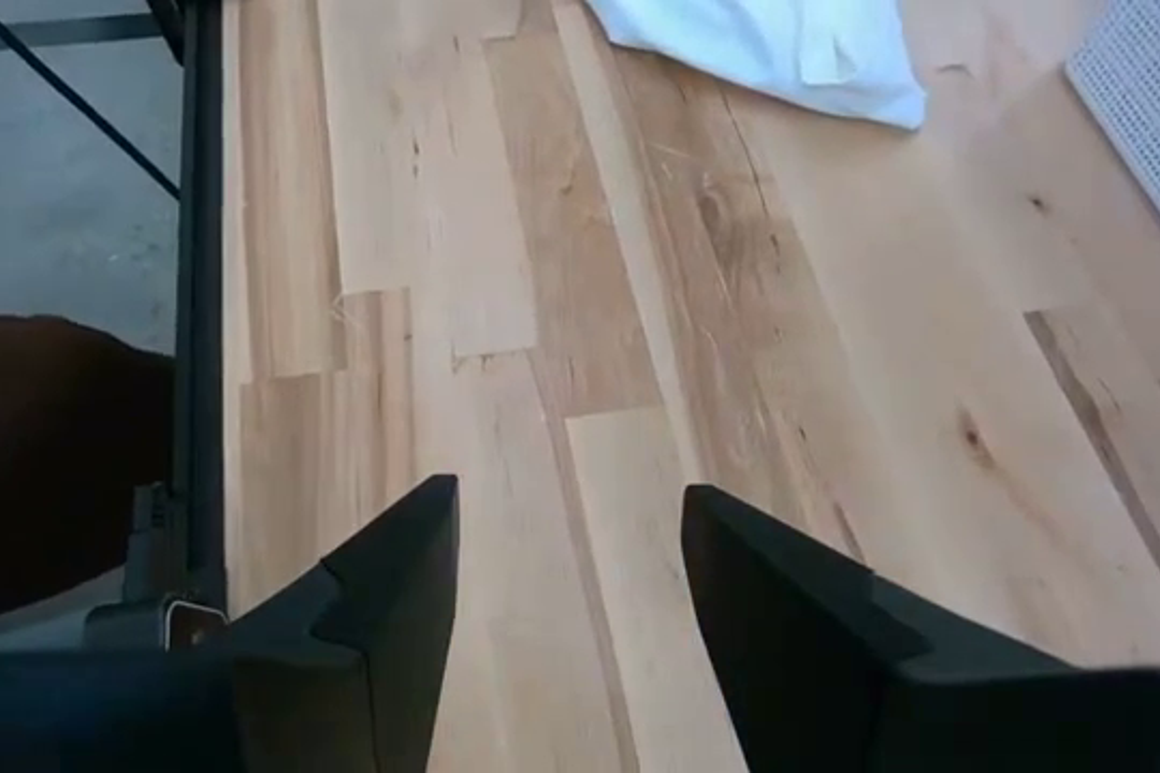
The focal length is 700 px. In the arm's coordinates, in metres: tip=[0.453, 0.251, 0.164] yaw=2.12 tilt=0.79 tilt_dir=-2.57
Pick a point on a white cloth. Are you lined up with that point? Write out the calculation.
White cloth: pixel (815, 52)
Where the gripper would land if lowered straight down: (546, 625)
Error right in the image ≈ 0.144 m
Error up in the image ≈ 0.280 m
Image right, in the arm's axes = (cos(yaw), sin(yaw)) = (cos(2.12), sin(2.12)) = (-0.522, 0.853)
Image up, in the arm's axes = (-sin(yaw), cos(yaw)) = (-0.853, -0.522)
Move = error right × image right + error up × image up = 0.144 × (-0.522, 0.853) + 0.280 × (-0.853, -0.522) = (-0.314, -0.023) m
New position = tip + move = (0.453, 0.251) + (-0.314, -0.023) = (0.139, 0.228) m
Length of the move = √((-0.314)² + (-0.023)²) = 0.315 m
Lined up (within 0.02 m)? 0.315 ≥ 0.02, so no
